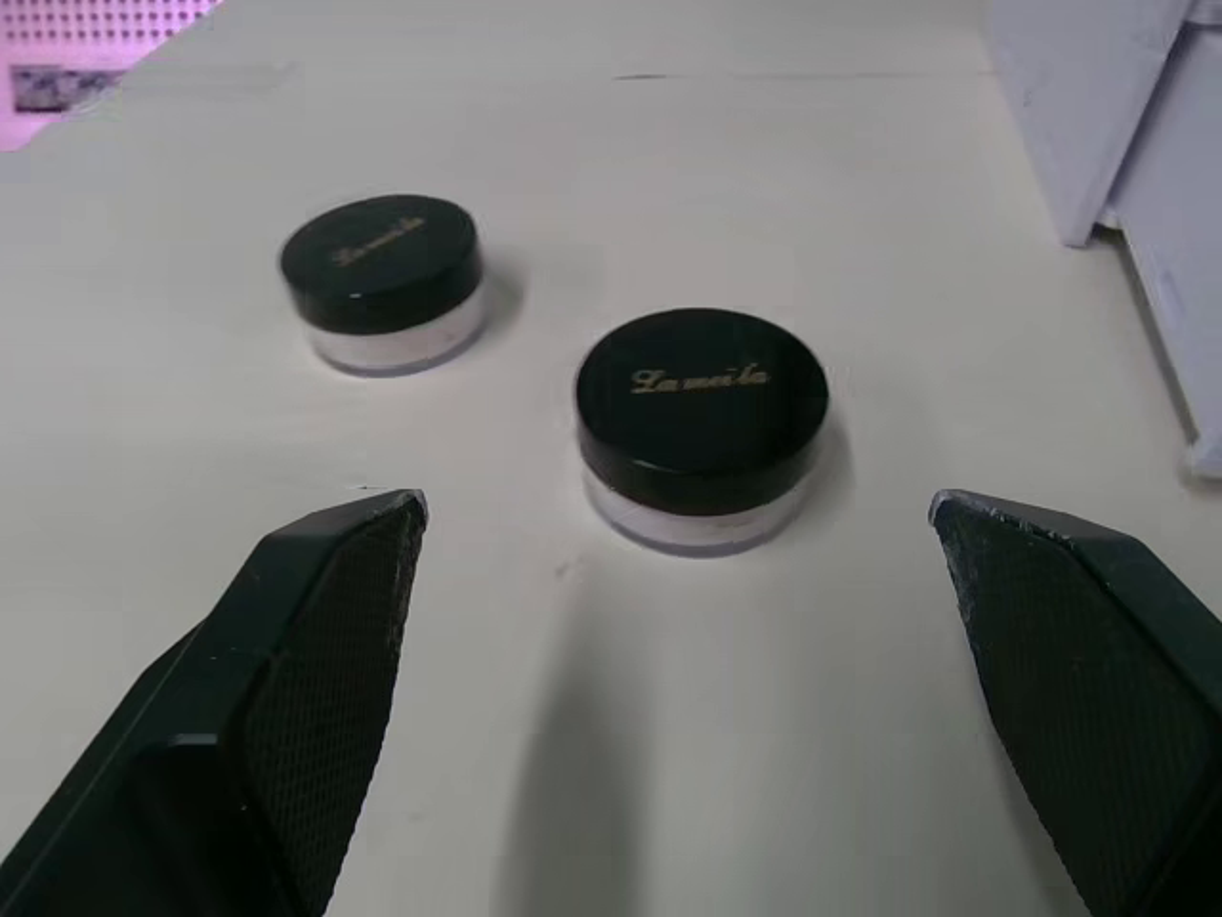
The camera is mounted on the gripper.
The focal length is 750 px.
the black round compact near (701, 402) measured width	0.05 m
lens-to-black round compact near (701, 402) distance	0.16 m
